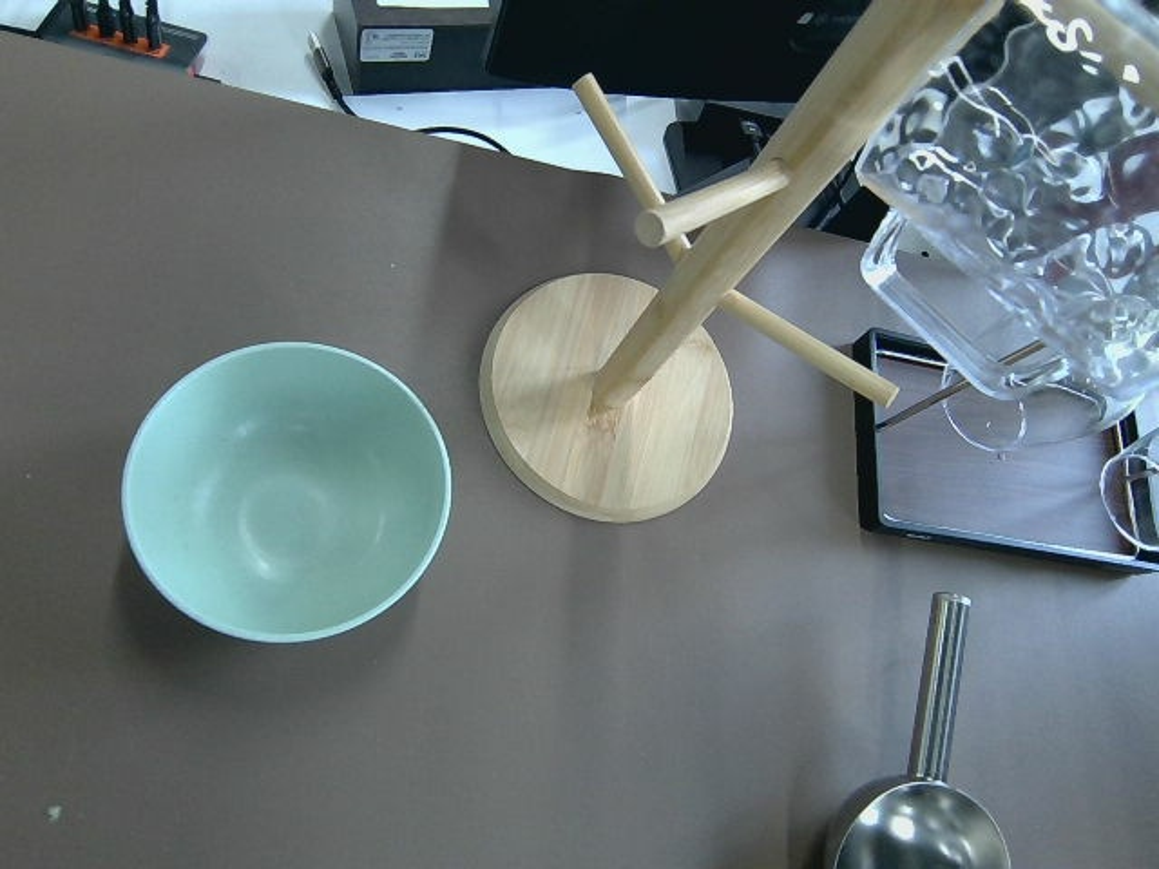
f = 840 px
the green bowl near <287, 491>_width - 13.2 cm
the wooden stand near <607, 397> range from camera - 45.4 cm
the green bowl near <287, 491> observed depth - 40.1 cm
